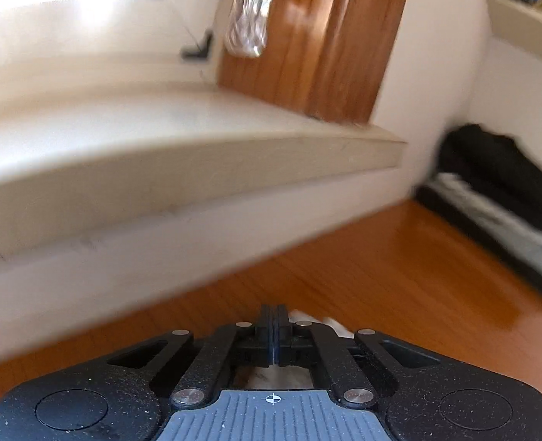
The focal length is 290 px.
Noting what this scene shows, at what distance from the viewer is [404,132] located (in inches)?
12.08

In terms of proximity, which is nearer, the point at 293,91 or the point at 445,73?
the point at 293,91

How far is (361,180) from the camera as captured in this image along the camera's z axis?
28.4 centimetres

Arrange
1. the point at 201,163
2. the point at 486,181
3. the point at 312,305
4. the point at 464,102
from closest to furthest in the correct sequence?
1. the point at 201,163
2. the point at 312,305
3. the point at 486,181
4. the point at 464,102

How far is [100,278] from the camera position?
0.428 ft

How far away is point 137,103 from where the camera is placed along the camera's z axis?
126 mm

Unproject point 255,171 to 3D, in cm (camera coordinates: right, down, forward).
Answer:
(-0.7, -2.1, 12.0)

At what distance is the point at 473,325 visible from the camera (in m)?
0.210

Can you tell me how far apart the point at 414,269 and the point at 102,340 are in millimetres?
276

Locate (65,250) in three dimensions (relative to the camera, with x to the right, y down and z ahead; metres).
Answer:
(-0.095, 0.012, 0.109)

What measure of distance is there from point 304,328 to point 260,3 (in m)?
0.187

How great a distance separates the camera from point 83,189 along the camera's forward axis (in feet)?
0.235

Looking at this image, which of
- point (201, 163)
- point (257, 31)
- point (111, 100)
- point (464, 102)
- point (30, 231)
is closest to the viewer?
point (30, 231)

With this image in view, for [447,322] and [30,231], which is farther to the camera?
[447,322]

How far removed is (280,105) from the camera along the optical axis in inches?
7.16

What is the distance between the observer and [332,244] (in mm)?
266

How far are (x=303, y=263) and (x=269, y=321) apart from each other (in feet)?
0.404

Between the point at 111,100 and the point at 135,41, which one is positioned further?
the point at 135,41

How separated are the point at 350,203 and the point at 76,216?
265mm

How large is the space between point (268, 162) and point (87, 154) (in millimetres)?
75

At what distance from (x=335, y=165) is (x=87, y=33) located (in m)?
0.186

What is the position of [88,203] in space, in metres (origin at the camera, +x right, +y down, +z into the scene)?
(-0.055, -0.006, 0.075)

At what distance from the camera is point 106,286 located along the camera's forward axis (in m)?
0.135
